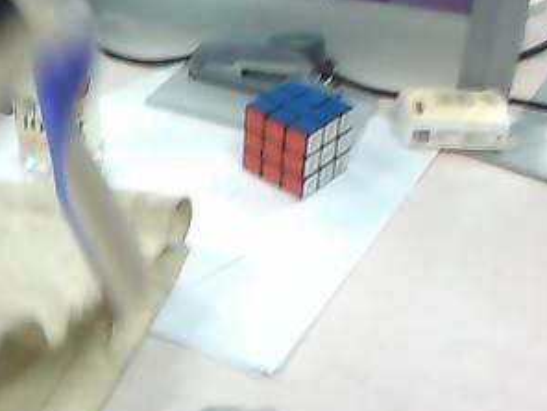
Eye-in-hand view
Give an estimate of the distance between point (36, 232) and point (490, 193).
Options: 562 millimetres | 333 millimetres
333 millimetres
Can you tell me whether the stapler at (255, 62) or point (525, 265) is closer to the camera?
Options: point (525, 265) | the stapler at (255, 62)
point (525, 265)
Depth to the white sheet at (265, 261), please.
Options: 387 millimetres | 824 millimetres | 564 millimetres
564 millimetres
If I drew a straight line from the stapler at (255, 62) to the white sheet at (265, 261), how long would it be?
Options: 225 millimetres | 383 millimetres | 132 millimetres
225 millimetres
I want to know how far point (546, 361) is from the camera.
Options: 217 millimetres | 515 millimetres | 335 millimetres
515 millimetres
